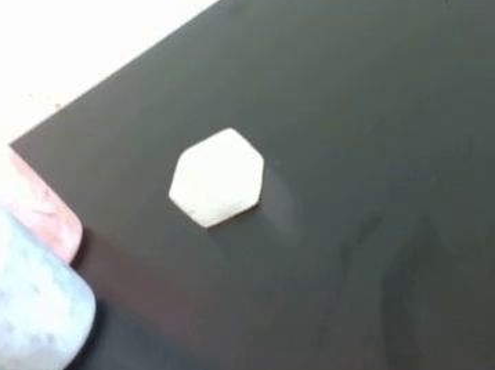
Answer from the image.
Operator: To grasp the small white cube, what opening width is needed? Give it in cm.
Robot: Best guess: 5.0 cm.
